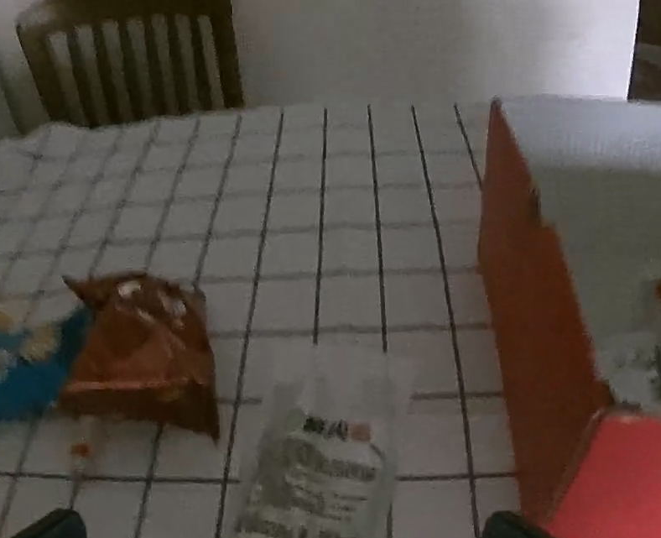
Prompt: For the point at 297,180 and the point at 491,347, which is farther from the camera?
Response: the point at 297,180

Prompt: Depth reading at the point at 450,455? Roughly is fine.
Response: 28 cm

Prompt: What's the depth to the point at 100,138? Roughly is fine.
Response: 55 cm

